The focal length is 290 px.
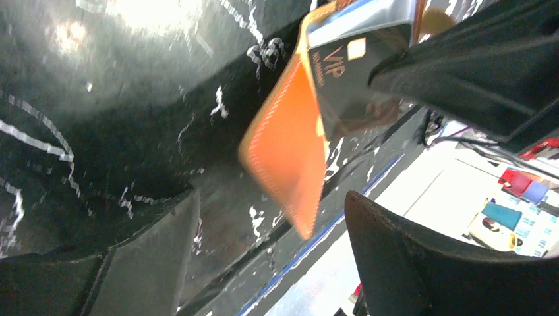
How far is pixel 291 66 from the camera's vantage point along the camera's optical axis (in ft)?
0.424

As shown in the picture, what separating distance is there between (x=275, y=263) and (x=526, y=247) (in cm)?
309.8

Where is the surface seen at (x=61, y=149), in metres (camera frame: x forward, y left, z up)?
(0.095, 0.072, 0.004)

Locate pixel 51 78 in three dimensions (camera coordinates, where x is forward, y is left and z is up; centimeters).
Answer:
(8.4, 6.7, 2.5)

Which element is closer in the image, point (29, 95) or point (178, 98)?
point (29, 95)

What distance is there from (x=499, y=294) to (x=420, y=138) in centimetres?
43.2

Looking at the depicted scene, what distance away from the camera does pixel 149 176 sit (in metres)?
0.125

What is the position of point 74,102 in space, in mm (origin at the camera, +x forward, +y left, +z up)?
(91, 65, 19)

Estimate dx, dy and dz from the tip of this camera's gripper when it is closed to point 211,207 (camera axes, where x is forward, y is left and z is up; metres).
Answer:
(0.017, 0.034, -0.009)

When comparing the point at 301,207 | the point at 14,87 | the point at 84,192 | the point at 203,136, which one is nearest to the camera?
the point at 14,87

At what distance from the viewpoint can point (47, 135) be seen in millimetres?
90

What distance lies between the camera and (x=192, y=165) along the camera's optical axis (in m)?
0.140

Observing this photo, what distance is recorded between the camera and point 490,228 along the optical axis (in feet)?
7.985

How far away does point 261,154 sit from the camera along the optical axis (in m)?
0.118

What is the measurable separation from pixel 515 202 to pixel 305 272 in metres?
2.992

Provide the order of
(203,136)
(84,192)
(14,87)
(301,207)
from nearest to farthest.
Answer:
1. (14,87)
2. (84,192)
3. (203,136)
4. (301,207)

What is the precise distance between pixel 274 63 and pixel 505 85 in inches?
4.60

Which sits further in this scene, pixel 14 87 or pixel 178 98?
pixel 178 98

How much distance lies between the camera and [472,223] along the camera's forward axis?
245.9 centimetres

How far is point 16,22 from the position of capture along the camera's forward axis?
0.073 metres

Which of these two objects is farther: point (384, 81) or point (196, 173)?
point (384, 81)

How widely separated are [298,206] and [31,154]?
0.386 feet

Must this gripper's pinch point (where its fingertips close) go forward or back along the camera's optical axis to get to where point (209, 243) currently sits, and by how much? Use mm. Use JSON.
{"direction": "forward", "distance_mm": 34}

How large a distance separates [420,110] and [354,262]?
0.328 metres

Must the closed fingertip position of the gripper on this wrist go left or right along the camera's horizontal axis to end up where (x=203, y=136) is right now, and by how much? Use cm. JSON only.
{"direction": "left", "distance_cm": 3.2}

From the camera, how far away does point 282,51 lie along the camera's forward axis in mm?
144

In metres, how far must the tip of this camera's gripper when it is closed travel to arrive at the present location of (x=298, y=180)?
0.017
